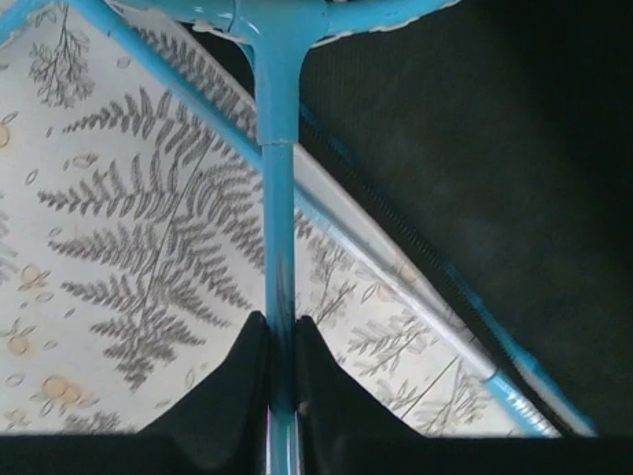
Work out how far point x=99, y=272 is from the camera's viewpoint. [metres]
0.233
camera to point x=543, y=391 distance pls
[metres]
0.239
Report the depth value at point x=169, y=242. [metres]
0.228
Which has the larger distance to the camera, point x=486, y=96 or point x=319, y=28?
point x=486, y=96
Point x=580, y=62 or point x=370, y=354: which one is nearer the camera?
point x=580, y=62
